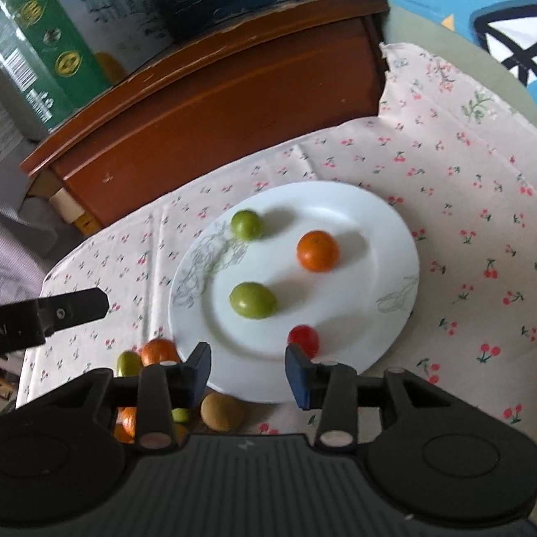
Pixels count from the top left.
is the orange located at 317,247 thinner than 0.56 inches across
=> Nope.
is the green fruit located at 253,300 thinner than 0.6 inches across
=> Nope.
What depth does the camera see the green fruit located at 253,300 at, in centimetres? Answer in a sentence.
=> The green fruit located at 253,300 has a depth from the camera of 22.0 centimetres.
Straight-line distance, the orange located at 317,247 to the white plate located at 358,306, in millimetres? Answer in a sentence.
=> The Euclidean distance from the orange located at 317,247 to the white plate located at 358,306 measures 52 millimetres.
